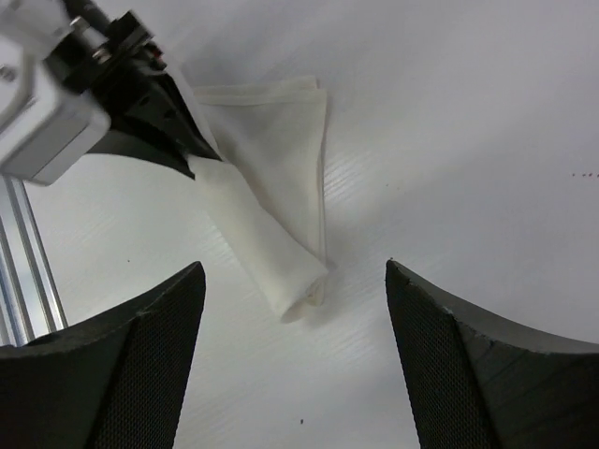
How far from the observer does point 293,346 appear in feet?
0.872

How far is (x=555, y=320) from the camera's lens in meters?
0.212

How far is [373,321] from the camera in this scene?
0.248 m

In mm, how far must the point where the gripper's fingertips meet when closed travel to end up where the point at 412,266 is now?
123

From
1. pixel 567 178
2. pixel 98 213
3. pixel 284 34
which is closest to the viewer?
pixel 567 178

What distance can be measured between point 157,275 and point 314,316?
0.475 ft

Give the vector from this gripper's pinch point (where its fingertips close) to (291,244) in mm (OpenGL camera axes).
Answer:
(-3, 7, -119)

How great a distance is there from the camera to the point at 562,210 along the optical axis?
8.57 inches

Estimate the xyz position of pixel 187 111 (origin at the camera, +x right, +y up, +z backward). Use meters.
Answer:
(-0.071, 0.073, -0.236)

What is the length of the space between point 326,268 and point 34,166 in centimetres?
18.0

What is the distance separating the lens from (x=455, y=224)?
0.780ft

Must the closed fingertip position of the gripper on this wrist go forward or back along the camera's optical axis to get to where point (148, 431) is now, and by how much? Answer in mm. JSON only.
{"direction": "back", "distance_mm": 56}

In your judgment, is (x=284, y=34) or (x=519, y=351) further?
(x=284, y=34)

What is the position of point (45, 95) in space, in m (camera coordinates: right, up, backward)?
(-0.085, 0.044, -0.122)

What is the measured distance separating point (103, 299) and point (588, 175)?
0.383 meters

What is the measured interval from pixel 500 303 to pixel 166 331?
0.202 metres

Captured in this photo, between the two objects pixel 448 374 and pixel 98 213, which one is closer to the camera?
pixel 448 374

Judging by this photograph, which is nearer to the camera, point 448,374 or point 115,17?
point 448,374

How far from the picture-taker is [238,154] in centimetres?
30.1

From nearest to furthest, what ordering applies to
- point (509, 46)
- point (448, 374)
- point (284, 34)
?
point (448, 374), point (509, 46), point (284, 34)

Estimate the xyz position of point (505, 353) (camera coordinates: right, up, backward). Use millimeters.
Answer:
(39, -24, -68)

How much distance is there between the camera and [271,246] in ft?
0.863

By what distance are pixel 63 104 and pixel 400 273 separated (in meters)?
0.132

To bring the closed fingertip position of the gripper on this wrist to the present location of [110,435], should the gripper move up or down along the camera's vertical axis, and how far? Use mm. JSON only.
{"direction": "down", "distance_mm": 23}

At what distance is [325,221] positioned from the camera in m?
0.268

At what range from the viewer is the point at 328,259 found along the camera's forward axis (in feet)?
0.867

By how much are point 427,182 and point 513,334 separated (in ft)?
0.583
